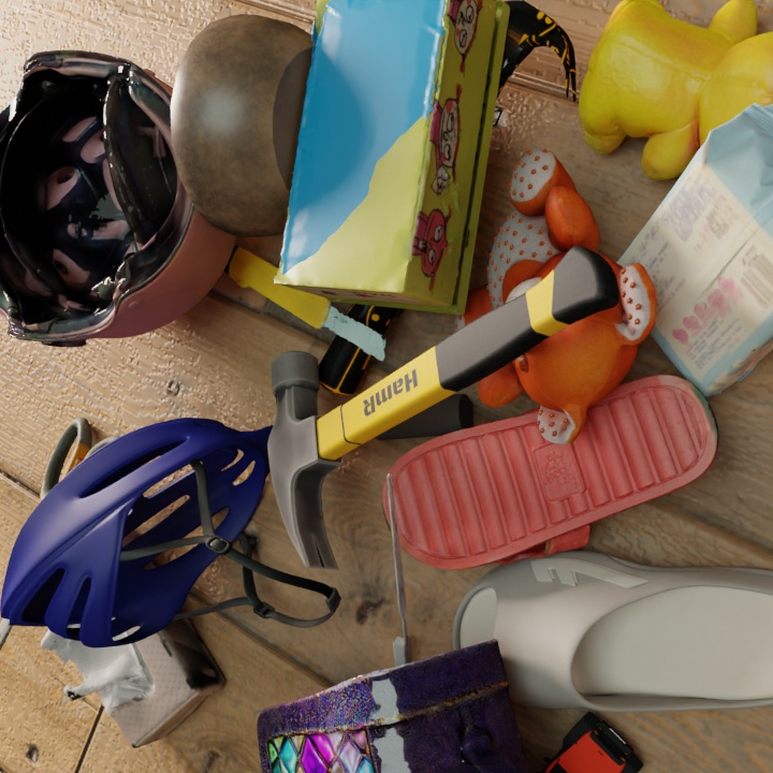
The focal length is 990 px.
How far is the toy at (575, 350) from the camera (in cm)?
65.2
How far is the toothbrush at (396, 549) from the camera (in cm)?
71.3
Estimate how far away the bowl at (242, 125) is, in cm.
73.3
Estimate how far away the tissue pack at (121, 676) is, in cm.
84.0
